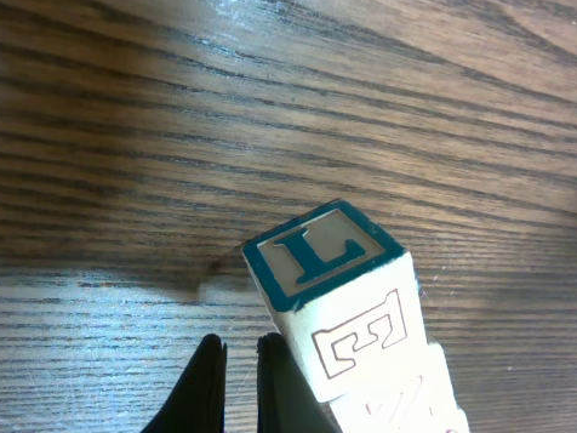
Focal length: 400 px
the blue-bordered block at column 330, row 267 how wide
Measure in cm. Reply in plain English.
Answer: In reality, the blue-bordered block at column 330, row 267 is 3.0 cm wide.
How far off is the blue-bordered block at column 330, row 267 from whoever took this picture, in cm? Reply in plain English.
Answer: In camera coordinates, the blue-bordered block at column 330, row 267 has a depth of 8.2 cm.
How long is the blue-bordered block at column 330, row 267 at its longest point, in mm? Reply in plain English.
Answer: Measured along its longest side, the blue-bordered block at column 330, row 267 is about 42 mm.
